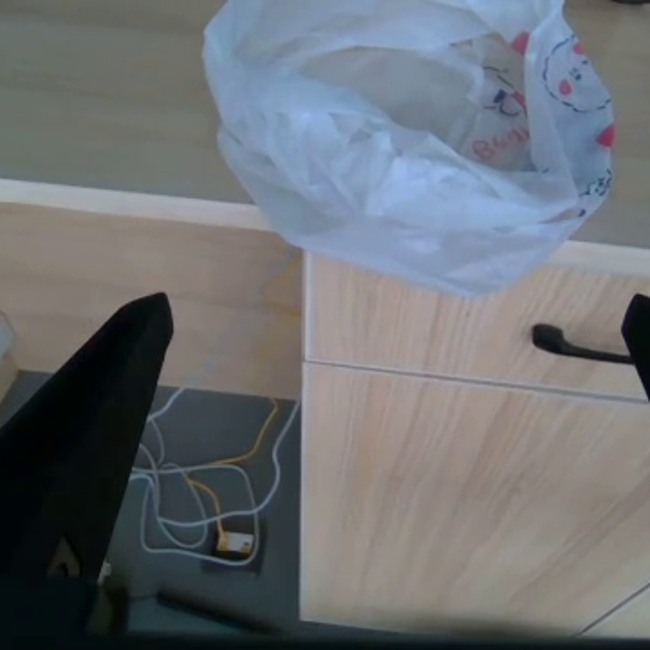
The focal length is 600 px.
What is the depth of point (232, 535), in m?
1.165
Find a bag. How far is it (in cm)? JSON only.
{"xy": [417, 109], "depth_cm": 39.4}
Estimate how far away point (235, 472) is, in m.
1.237
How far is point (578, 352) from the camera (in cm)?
40.1
